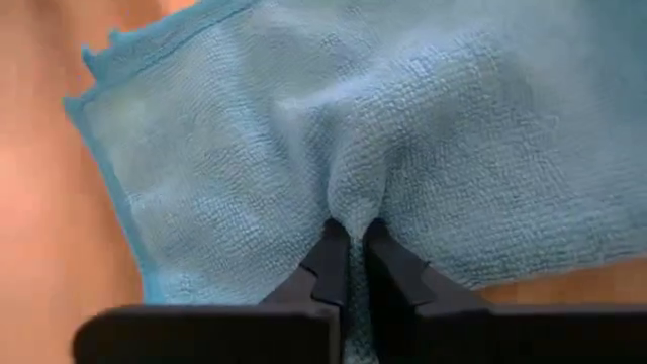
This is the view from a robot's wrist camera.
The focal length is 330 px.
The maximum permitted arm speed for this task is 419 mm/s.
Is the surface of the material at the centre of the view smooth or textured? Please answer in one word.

Textured

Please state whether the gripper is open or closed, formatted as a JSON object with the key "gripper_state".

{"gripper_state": "closed"}

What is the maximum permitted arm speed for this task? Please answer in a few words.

419 mm/s

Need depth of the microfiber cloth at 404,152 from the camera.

roughly 10.0 cm

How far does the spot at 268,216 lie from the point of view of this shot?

roughly 11.3 cm

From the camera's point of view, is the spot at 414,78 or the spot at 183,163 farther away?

the spot at 183,163

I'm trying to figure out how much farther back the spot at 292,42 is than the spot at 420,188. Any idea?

roughly 2.1 cm

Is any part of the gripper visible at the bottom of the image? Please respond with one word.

Yes

